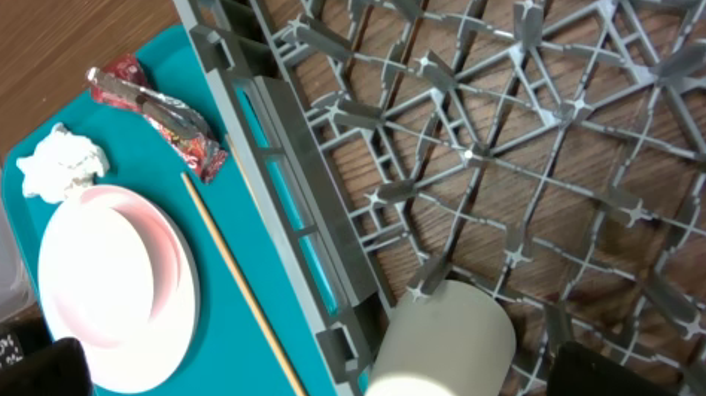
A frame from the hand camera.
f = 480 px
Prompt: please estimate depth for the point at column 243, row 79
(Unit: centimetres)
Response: That's 29.7 cm.

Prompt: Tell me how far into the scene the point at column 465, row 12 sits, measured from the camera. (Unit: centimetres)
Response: Roughly 29.9 cm.

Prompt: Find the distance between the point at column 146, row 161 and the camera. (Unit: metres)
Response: About 0.414 m from the camera.

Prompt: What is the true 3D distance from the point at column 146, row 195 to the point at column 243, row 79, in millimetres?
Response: ~181 mm

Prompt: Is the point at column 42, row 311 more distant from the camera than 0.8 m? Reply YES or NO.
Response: NO

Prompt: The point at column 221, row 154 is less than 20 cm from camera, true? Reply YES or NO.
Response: NO

